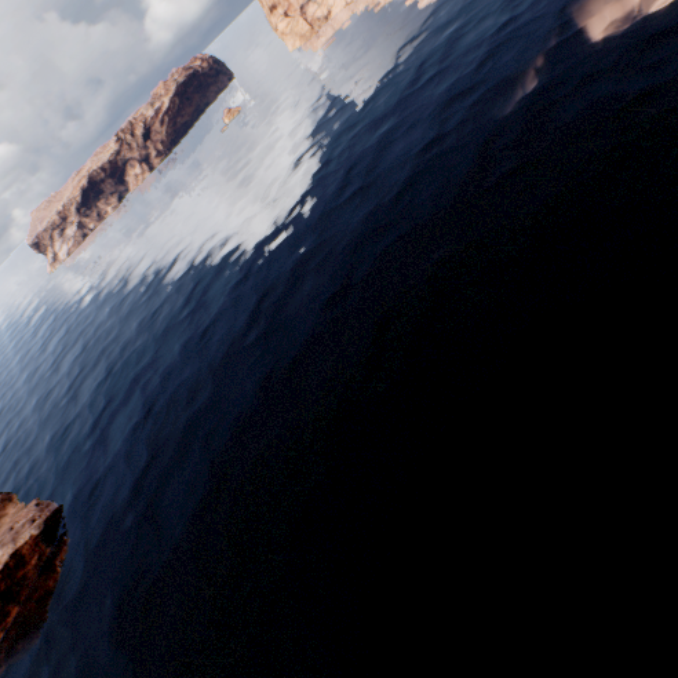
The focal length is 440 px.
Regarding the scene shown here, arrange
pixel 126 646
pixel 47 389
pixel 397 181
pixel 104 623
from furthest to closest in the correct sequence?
pixel 47 389, pixel 397 181, pixel 104 623, pixel 126 646

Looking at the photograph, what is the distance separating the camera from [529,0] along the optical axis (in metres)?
49.0

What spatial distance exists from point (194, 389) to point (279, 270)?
1596 centimetres

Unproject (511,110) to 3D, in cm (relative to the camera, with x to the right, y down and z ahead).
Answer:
(1625, -2149, 3919)

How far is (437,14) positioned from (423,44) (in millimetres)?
8830

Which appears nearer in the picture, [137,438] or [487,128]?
[487,128]

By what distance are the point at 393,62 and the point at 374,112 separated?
44.4 feet

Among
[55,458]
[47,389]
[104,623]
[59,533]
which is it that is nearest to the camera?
[104,623]

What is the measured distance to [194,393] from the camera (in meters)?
48.1

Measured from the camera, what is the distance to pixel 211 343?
2049 inches

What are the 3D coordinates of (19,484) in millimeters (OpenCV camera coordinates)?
(-44008, 19826, 65507)

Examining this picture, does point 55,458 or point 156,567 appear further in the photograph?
point 55,458

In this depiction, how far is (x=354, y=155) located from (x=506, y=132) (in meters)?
23.0

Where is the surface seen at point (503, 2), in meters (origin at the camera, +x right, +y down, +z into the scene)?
(21.32, -43.70, 53.28)

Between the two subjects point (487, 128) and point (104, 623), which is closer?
point (104, 623)

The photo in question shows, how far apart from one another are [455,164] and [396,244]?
987cm

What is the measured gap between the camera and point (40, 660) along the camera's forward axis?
130ft

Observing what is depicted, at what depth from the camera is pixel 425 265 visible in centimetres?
3528

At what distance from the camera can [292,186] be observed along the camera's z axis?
63.6m

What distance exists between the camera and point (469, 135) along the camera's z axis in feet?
136

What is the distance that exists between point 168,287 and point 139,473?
35712 millimetres

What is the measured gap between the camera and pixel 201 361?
5105 centimetres

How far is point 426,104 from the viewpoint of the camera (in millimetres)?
51145
